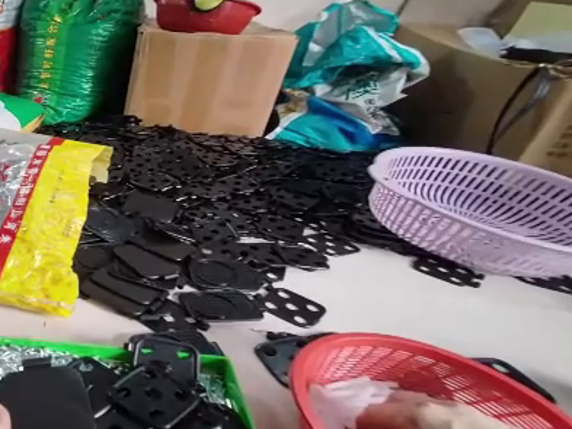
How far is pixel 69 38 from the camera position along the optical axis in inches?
37.23

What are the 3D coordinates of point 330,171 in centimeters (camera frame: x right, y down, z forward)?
(7.4, -10.8, 101.6)

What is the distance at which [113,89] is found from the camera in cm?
111.3

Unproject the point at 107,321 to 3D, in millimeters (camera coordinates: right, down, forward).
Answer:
(-173, 158, 491)

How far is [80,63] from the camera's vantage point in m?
0.986

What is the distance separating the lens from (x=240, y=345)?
530 mm

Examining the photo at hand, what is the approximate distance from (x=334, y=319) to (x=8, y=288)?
1.222ft

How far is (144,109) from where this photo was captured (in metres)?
1.018

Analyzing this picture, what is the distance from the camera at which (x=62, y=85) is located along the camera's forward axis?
982 mm

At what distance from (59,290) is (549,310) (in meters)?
0.611

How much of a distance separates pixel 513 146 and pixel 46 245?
883 millimetres

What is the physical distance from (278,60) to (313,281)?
615mm

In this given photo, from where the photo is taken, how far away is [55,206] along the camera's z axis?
0.497 meters

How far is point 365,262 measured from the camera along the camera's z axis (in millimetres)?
785

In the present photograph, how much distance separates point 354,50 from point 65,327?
34.53 inches

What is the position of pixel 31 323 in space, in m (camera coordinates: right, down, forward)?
(-0.243, 0.162, 0.449)

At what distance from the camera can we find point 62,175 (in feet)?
1.747
